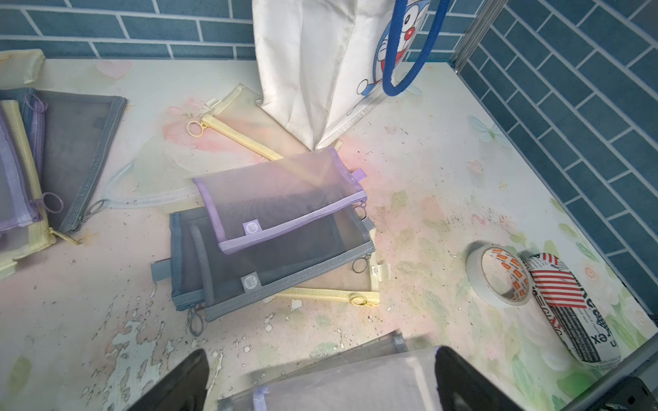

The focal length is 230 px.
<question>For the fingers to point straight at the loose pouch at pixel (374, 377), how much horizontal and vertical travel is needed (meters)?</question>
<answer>right 0.06 m, down 0.20 m</answer>
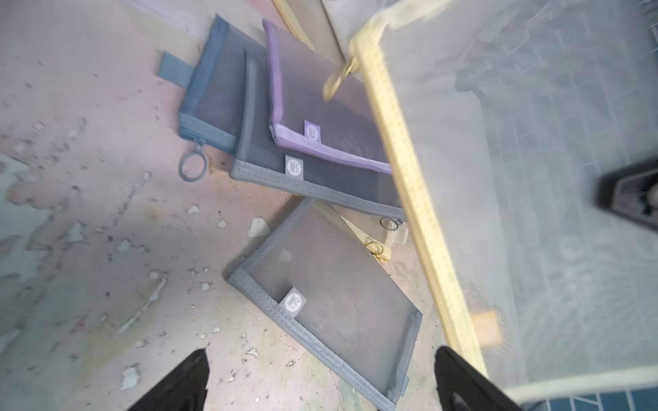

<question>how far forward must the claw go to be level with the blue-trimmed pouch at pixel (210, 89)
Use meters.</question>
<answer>0.17 m</answer>
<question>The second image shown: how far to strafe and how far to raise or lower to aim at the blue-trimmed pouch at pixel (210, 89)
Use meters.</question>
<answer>left 0.10 m, up 0.09 m</answer>
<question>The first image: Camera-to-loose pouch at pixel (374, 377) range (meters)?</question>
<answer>0.28 m</answer>
